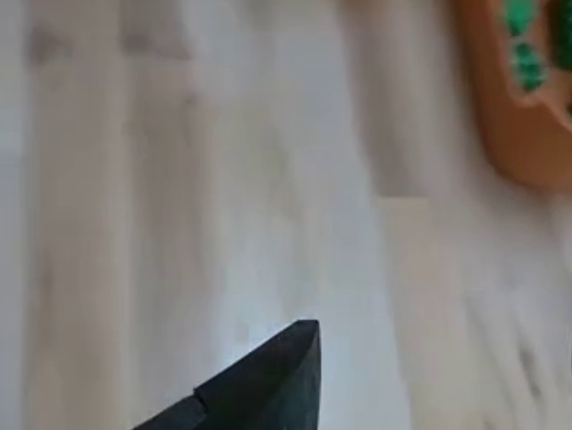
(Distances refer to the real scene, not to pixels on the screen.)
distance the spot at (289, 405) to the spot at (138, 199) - 23 centimeters
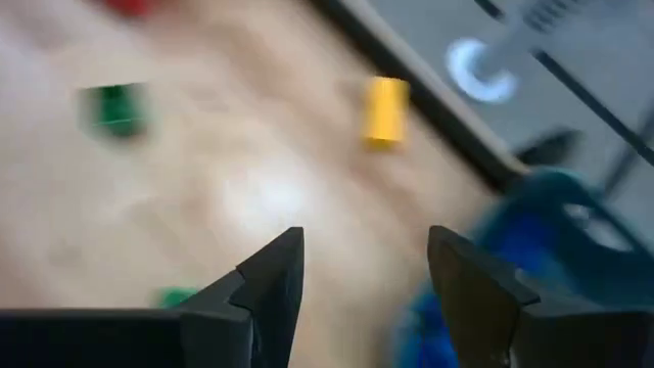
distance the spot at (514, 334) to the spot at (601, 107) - 45 centimeters
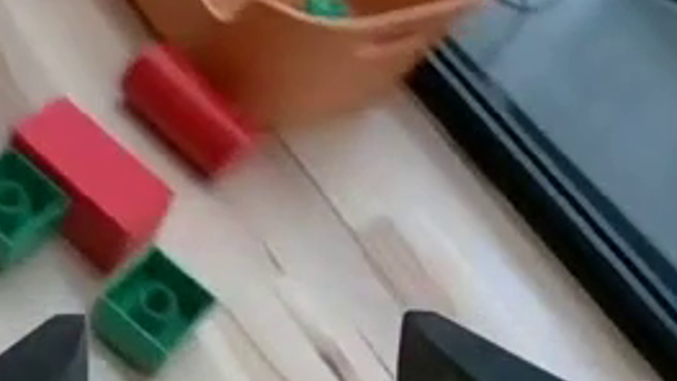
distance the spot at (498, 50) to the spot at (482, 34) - 6 centimeters
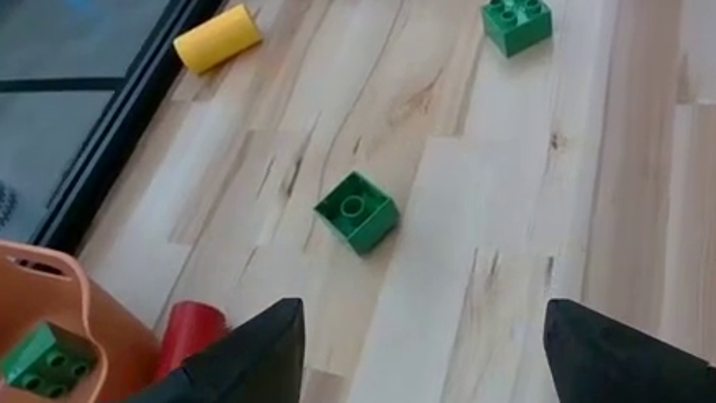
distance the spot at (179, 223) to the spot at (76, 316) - 8 centimeters
